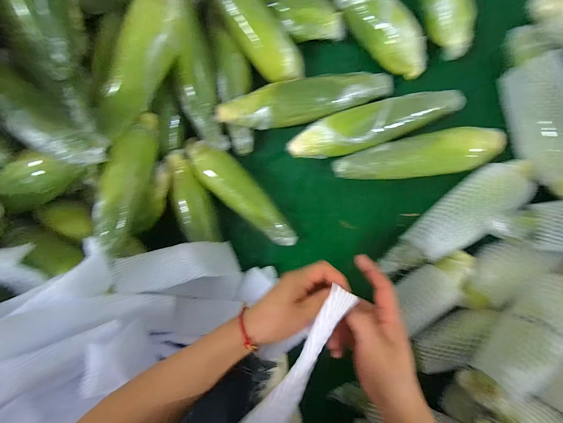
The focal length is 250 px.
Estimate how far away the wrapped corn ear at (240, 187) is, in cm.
42.9
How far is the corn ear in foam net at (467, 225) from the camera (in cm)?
38.1
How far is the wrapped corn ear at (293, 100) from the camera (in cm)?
38.9
